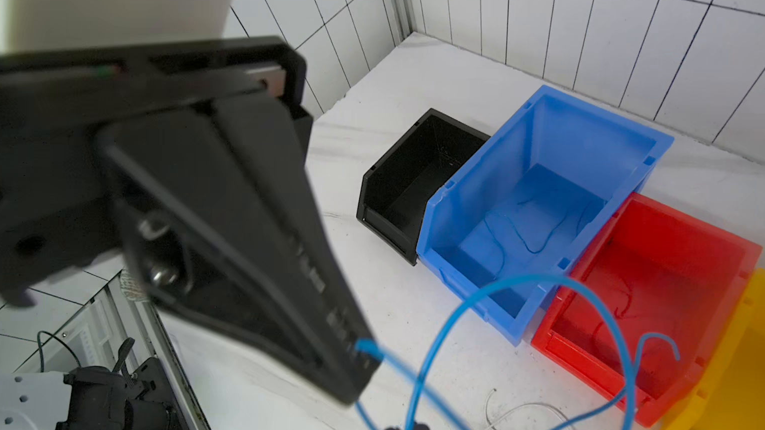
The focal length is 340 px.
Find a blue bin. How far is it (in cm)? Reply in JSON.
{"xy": [516, 216], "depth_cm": 46.1}
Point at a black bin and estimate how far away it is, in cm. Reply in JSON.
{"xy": [440, 143], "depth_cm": 52.0}
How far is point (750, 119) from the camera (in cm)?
41.5
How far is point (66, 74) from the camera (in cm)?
7.0
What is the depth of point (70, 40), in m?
0.072
